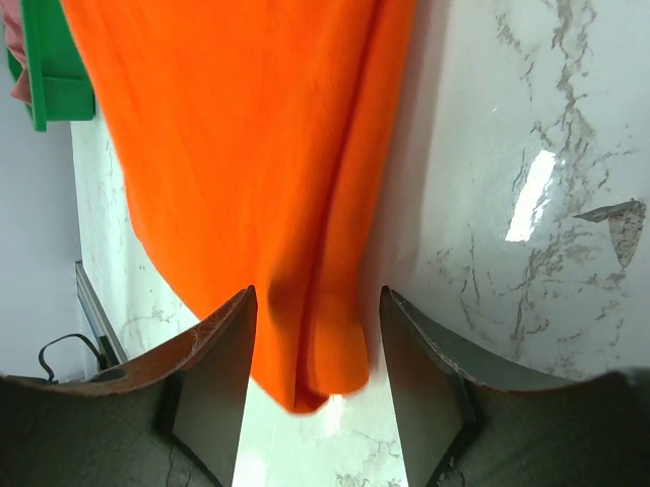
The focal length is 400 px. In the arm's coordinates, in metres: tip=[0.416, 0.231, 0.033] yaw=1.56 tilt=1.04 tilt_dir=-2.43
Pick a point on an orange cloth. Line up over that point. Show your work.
Orange cloth: pixel (249, 111)
Spot straight below the gripper: (323, 298)
Error right in the image ≈ -0.042 m
Error up in the image ≈ 0.074 m
Image right, in the arm's axes = (cos(yaw), sin(yaw)) = (cos(1.56), sin(1.56)) = (0.011, 1.000)
Image up, in the arm's axes = (-sin(yaw), cos(yaw)) = (-1.000, 0.011)
Move = error right · image right + error up · image up = -0.042 · (0.011, 1.000) + 0.074 · (-1.000, 0.011) = (-0.074, -0.041) m
Target = tip + move = (0.416, 0.231) + (-0.074, -0.041) = (0.342, 0.190) m
Length of the move = √((-0.074)² + (-0.041)²) = 0.085 m
Already lined up (within 0.02 m)? 0.085 ≥ 0.02, so no
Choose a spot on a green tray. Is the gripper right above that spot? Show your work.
Green tray: pixel (59, 83)
Spot straight below the gripper: (323, 298)
Error right in the image ≈ -0.414 m
Error up in the image ≈ 0.152 m
Image right, in the arm's axes = (cos(yaw), sin(yaw)) = (cos(1.56), sin(1.56)) = (0.011, 1.000)
Image up, in the arm's axes = (-sin(yaw), cos(yaw)) = (-1.000, 0.011)
Move = error right · image right + error up · image up = -0.414 · (0.011, 1.000) + 0.152 · (-1.000, 0.011) = (-0.157, -0.412) m
Target = tip + move = (0.416, 0.231) + (-0.157, -0.412) = (0.259, -0.181) m
Length of the move = √((-0.157)² + (-0.412)²) = 0.441 m
Lined up (within 0.02 m)? 0.441 ≥ 0.02, so no
